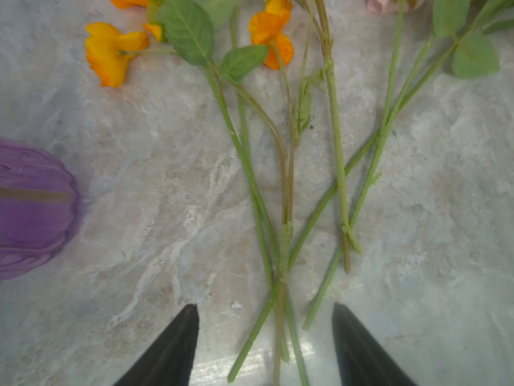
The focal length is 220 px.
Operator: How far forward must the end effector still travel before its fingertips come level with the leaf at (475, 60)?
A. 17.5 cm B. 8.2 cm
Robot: A. 17.5 cm
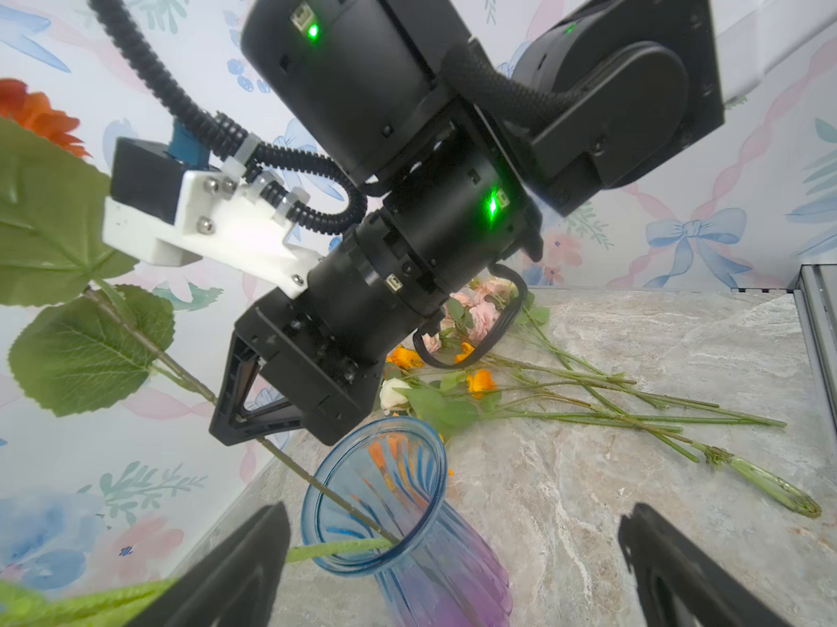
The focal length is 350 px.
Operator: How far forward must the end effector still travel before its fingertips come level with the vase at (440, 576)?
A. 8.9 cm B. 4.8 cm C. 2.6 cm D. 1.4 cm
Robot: A. 8.9 cm
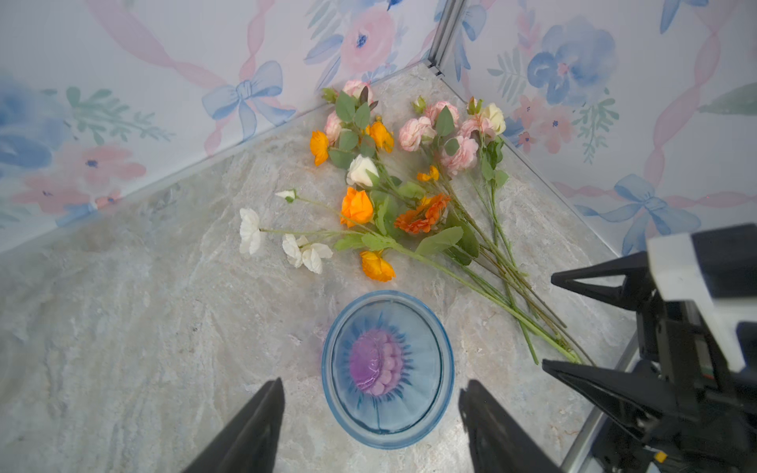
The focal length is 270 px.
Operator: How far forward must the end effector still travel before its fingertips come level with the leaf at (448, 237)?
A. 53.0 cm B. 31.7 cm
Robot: B. 31.7 cm
